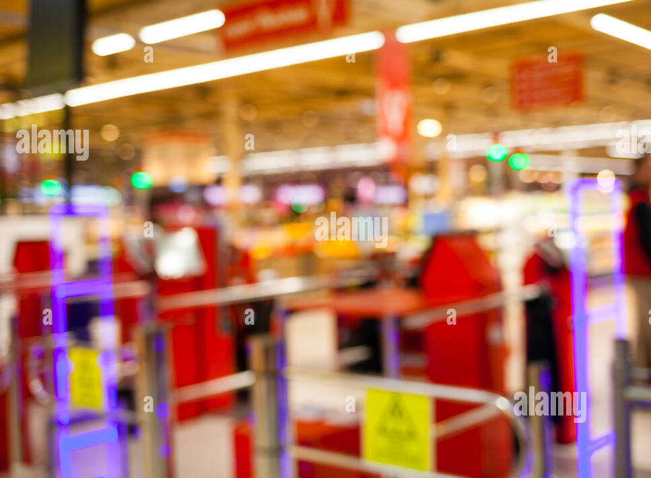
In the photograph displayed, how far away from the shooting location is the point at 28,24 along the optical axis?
4.12 meters

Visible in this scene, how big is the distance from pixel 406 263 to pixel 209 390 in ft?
17.0

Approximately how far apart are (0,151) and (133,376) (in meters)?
5.22

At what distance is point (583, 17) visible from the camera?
25.3 feet

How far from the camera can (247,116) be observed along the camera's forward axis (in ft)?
54.9

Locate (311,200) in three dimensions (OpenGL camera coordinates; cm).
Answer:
(-57, 155, -2932)

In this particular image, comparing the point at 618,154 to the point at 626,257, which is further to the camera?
the point at 618,154

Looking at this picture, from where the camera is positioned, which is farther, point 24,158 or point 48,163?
point 48,163

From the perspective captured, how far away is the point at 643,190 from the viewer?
5.52 m

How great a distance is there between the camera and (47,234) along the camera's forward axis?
8052 millimetres

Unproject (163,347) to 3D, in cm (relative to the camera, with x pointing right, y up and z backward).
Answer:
(-70, -47, -313)

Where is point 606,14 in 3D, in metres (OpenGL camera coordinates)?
(2.62, 2.09, -6.66)

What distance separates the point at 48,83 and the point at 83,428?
2785mm

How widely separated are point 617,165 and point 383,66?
2497 centimetres

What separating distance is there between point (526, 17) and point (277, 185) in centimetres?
2671

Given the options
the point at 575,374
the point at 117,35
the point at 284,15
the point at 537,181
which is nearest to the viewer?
the point at 575,374

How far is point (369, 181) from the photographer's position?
89.1ft

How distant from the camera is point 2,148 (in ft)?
29.7

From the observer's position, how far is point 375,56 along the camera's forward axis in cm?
1003

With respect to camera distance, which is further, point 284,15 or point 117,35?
point 117,35

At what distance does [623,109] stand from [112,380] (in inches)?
615

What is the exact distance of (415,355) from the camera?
7695mm

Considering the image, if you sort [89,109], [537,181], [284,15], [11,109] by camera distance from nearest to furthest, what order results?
[284,15] < [11,109] < [89,109] < [537,181]
